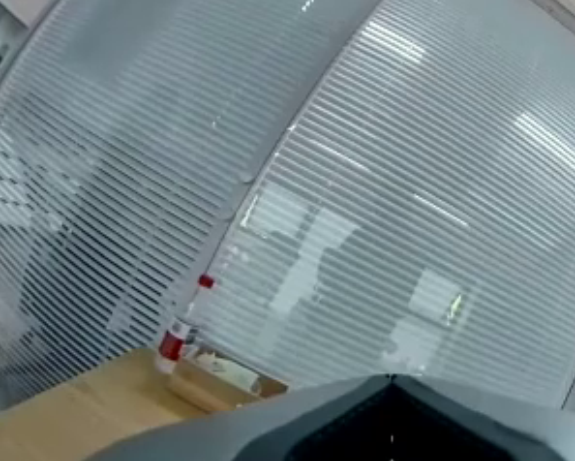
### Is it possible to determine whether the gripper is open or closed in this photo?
The state of the gripper cannot be determined with certainty, as only a dark and grey part is visible at the bottom edge.

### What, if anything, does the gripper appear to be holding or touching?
Nothing visible

### Can you tell how far the red-capped bottle seen at <182, 328> is from the camera in m? No need to be exact. Format: JSON
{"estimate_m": 0.62}

### Looking at this photo, what's the depth of the spot at pixel <130, 161> in m? No need to be exact. Format: JSON
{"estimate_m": 0.77}

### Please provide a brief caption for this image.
Bottle and box beside slatted blinds

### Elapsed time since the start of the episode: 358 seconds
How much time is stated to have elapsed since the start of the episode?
358 seconds

